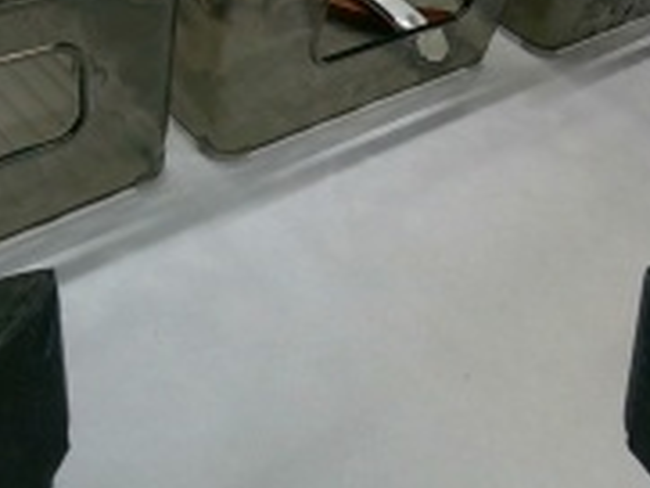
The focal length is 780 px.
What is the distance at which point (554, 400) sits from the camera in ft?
0.75

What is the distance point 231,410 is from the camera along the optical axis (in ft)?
0.67

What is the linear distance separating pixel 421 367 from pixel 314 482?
0.166ft

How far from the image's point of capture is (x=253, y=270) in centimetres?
23.9

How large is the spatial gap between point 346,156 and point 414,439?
116mm

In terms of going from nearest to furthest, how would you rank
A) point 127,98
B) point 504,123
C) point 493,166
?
point 127,98 < point 493,166 < point 504,123

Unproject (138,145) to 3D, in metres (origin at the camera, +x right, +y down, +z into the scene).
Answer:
(-0.058, -0.030, 0.239)

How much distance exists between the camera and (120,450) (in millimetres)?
189

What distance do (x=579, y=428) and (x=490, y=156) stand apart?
0.12m

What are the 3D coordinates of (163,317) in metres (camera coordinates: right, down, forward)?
(-0.046, 0.021, 0.219)

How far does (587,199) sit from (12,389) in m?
0.26

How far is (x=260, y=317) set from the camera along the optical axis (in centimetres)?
22.7

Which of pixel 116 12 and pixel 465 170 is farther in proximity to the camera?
pixel 465 170

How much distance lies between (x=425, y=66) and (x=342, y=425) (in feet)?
0.55

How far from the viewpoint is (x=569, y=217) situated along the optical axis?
0.29 m

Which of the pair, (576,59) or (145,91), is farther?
(576,59)

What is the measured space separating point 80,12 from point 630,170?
22.3 cm

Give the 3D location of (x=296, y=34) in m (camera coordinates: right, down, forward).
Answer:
(-0.009, -0.067, 0.249)

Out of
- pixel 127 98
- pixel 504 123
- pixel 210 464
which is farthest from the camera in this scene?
pixel 504 123

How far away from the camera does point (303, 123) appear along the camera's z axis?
286 millimetres

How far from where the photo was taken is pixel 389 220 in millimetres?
268

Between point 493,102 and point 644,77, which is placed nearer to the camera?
point 493,102

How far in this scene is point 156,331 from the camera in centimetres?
21.6
